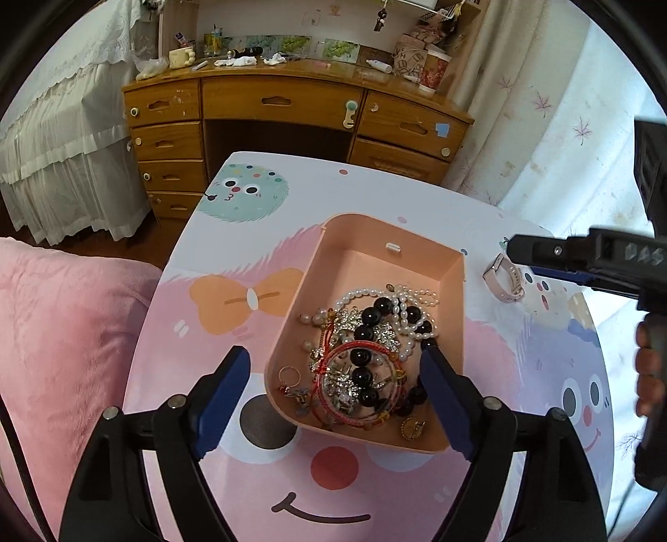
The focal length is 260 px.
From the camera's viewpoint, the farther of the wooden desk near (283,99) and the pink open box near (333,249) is the wooden desk.
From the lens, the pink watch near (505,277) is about 28.7 centimeters away.
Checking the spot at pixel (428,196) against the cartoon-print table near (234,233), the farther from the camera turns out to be the spot at pixel (428,196).
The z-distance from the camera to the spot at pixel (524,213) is 45.0 centimeters.
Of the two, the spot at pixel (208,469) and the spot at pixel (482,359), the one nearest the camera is the spot at pixel (208,469).
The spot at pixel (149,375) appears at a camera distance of 15.4 centimeters.
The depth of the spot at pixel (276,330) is 19.8 centimeters.
